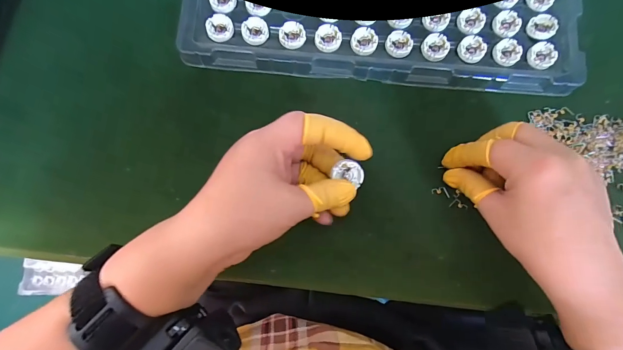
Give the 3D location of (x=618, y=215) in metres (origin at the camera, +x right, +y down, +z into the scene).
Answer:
(0.260, 0.035, 0.264)

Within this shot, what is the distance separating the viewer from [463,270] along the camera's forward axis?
252mm

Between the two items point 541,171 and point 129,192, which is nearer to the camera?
point 541,171

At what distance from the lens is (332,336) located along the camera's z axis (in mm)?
238

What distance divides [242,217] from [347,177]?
0.083 m

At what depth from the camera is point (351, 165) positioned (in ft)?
0.713

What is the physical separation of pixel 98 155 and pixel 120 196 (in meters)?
0.040

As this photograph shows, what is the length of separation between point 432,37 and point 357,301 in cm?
26.3

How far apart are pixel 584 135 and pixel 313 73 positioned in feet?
0.787

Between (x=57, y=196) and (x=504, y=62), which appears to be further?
(x=504, y=62)

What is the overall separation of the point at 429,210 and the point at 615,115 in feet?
0.630

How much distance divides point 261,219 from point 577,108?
0.986 feet

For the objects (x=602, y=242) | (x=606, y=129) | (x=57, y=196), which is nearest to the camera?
(x=602, y=242)

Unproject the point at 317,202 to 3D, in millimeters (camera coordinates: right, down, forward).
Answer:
(4, 18, 201)

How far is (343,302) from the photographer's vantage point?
1.074 ft

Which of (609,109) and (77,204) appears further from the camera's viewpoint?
(609,109)

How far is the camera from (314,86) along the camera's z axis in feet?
0.901

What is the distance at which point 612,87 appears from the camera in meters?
0.303

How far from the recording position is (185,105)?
0.281 meters

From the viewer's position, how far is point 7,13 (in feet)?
0.893

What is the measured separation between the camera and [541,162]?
0.609 feet

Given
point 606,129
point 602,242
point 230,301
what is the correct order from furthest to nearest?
point 230,301
point 606,129
point 602,242

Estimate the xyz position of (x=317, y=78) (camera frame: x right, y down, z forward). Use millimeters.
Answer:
(6, -84, 271)
